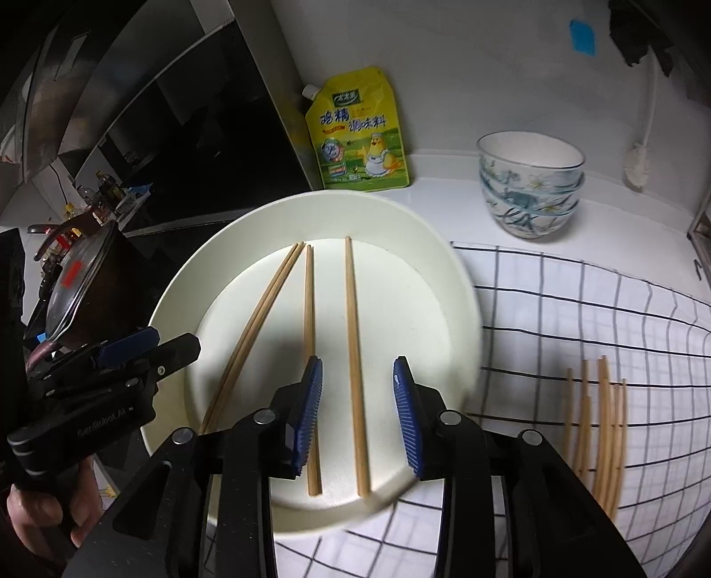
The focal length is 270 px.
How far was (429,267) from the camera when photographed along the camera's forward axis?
8.47 inches

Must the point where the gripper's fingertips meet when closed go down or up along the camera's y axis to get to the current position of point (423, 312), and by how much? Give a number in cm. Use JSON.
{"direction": "up", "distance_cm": 2.9}

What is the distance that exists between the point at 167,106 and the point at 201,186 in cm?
16.6

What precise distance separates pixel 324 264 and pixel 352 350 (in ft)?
0.329

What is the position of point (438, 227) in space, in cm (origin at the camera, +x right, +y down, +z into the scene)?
(9.5, -8.8, 30.1)

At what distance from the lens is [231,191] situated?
384 mm

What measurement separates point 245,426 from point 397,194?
1.138ft

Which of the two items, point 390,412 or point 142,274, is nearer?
point 390,412

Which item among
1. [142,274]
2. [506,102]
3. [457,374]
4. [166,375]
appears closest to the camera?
[166,375]

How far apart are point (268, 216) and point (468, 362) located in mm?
236

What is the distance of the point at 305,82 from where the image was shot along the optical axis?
0.278 meters

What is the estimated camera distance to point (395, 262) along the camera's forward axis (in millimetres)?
251

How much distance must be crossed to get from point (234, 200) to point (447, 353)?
1.310ft

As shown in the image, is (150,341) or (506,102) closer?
(150,341)

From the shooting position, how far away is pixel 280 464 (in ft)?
0.208

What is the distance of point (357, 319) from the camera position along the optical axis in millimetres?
229

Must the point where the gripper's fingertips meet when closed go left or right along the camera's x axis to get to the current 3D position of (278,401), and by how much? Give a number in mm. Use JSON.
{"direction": "left", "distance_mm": 28}

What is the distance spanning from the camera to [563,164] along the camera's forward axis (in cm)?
19.8

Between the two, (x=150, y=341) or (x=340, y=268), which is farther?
(x=340, y=268)

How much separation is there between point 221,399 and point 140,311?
0.577ft

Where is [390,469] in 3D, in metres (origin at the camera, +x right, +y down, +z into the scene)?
(0.023, 0.112, 0.159)

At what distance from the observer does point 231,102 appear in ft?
0.799

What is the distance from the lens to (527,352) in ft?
0.649

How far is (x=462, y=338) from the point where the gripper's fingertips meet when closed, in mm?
76

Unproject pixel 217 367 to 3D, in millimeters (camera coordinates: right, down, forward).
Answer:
(-136, 63, 237)

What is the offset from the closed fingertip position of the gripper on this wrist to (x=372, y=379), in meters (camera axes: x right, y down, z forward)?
(0.011, 0.020, 0.070)

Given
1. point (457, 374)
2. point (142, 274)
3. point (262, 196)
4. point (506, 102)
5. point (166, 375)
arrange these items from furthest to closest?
1. point (262, 196)
2. point (142, 274)
3. point (506, 102)
4. point (457, 374)
5. point (166, 375)
